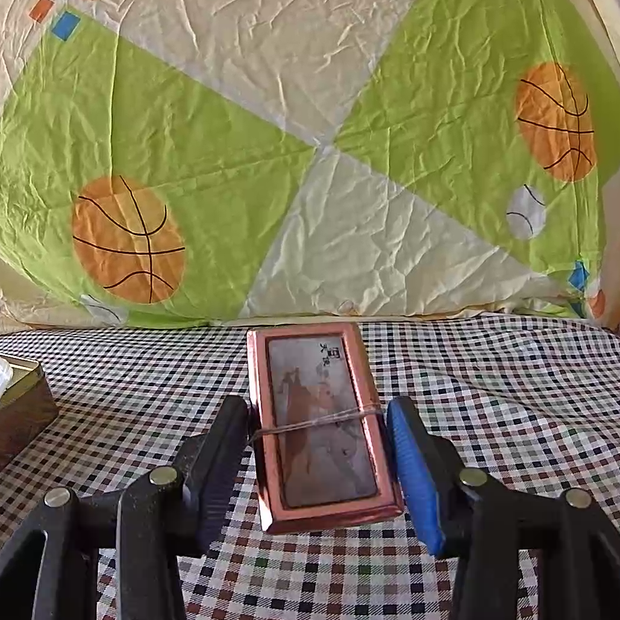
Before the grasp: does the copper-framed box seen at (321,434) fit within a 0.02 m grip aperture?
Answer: No.
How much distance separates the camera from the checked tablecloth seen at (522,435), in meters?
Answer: 0.236 m.
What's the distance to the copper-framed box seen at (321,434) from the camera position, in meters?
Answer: 0.109 m.
